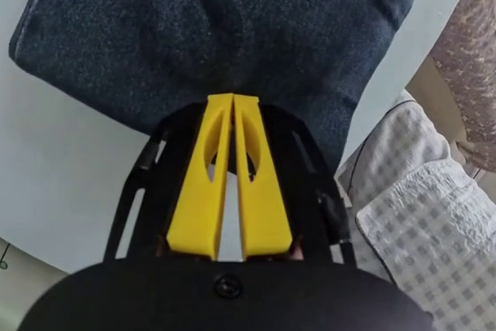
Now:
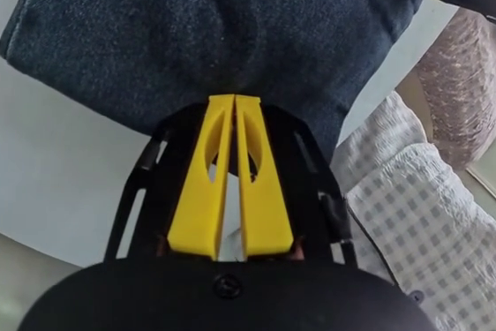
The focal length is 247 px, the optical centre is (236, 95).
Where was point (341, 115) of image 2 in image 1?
[350, 108]
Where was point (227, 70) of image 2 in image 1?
[218, 64]
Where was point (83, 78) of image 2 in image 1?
[81, 76]
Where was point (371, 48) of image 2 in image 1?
[370, 36]
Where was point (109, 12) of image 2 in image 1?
[102, 16]
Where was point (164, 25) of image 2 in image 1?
[152, 24]
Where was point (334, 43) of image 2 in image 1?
[327, 31]
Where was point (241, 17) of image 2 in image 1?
[225, 11]
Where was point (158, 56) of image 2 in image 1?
[149, 54]
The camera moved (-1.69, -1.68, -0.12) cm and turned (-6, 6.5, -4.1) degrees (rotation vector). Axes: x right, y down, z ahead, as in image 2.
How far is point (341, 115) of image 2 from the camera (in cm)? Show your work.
Match in image 1: (350, 108)
Lens distortion: too large to triangulate
Depth by eye ~ 16.0 cm
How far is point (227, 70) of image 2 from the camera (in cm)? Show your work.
Match in image 1: (218, 64)
Lens distortion: small
Without the rotation = (218, 64) rotated by (6, -6.5, 4.1) degrees = (192, 34)
Parallax in y = 34 - 70 = -36 px
Pixels from centre = 34 - 95 = -61 px
Depth = (focal length * move down - pixels from centre * move ahead) / parallax = (247 * (-1.68) - (-61) * (-0.12)) / (-36) = (-414.96 - 7.32) / (-36) = -422.28 / (-36) = 11.7 cm
